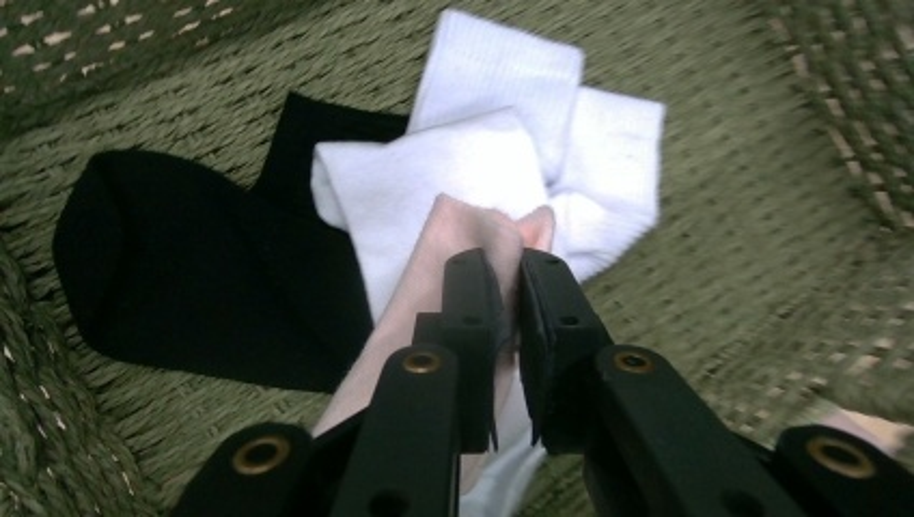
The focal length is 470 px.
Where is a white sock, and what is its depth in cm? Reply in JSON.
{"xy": [496, 67], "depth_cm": 21.3}
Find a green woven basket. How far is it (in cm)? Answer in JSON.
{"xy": [764, 287], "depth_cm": 24.2}
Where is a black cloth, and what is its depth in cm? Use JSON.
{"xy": [210, 278], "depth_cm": 17.8}
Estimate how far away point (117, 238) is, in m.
0.17
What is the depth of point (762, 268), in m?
0.24
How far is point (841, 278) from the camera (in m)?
0.24
